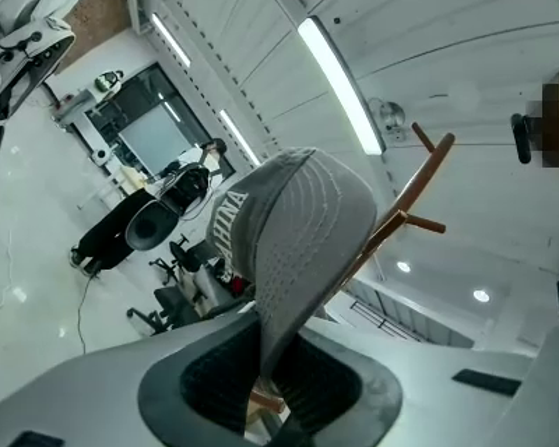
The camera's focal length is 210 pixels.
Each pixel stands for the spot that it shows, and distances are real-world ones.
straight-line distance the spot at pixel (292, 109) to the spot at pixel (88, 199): 288.1 centimetres.
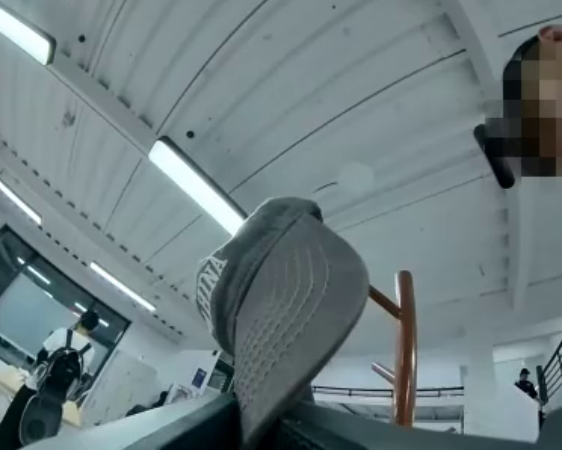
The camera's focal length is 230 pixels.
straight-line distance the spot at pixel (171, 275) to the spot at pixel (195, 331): 193.3 centimetres.
